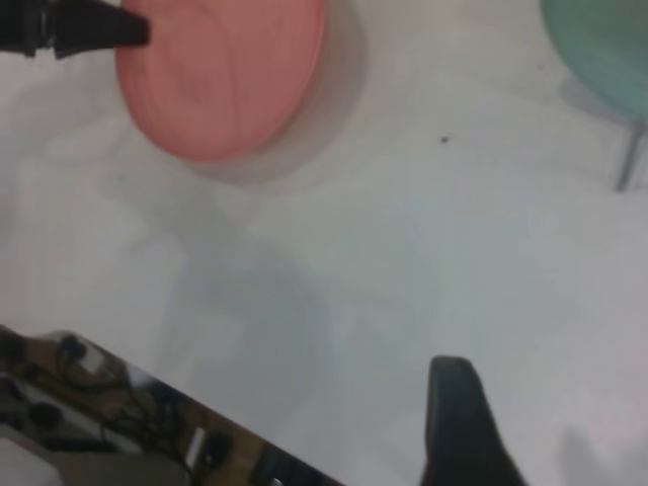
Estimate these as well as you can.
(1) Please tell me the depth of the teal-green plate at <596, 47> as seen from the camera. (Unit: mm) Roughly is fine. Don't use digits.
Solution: Three hundred fifty-seven millimetres.
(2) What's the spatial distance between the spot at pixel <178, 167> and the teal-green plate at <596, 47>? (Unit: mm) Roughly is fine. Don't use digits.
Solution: Three hundred twenty-eight millimetres.
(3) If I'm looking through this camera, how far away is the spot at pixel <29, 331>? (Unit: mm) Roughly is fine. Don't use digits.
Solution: Five hundred thirty-nine millimetres.
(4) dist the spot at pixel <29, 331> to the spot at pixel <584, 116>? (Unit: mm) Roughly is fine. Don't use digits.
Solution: Four hundred seventy millimetres.
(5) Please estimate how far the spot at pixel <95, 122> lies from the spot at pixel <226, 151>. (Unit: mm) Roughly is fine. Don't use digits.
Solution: One hundred ninety-three millimetres.
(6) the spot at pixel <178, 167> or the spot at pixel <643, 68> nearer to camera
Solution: The spot at pixel <643, 68>.
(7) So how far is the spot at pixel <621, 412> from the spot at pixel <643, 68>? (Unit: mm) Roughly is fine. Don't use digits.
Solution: One hundred ninety-four millimetres.
